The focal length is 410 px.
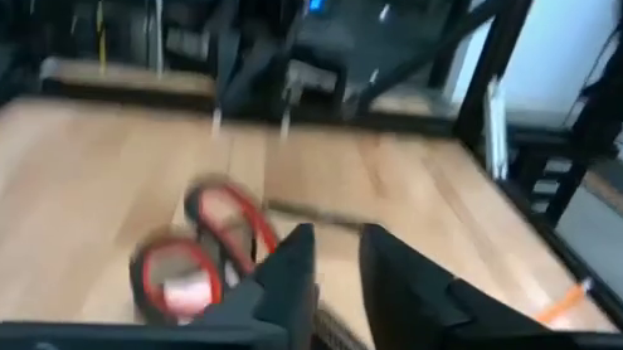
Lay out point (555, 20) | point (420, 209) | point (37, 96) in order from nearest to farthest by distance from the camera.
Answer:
1. point (420, 209)
2. point (37, 96)
3. point (555, 20)

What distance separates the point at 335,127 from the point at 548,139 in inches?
15.10

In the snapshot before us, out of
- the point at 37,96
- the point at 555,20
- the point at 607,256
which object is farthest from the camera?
the point at 555,20

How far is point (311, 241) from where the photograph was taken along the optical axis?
92 mm

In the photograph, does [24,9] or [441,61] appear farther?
[24,9]

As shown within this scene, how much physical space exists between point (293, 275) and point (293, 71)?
1.090 ft

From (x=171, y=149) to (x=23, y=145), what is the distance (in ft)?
0.608

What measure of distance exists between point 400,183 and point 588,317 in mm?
252

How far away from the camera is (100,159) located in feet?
1.636

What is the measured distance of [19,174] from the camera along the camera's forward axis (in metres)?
0.446

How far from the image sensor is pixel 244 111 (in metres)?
0.656

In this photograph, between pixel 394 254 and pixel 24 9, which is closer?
pixel 394 254

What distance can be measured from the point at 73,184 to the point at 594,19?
327.6 centimetres

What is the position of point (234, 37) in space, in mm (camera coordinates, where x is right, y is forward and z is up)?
(-70, 365, 125)

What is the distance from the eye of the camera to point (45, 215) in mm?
394

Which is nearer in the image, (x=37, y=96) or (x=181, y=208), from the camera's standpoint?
(x=181, y=208)

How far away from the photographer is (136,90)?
0.658 m

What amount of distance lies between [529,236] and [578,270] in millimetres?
62

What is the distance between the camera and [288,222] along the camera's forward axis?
0.451 m

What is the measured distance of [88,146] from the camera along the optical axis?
521 mm

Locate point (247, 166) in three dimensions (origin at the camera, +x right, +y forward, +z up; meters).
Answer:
(-0.086, 0.541, 0.011)

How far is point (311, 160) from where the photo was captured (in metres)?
0.582

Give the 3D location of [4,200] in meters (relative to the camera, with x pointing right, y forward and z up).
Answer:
(-0.319, 0.402, -0.027)
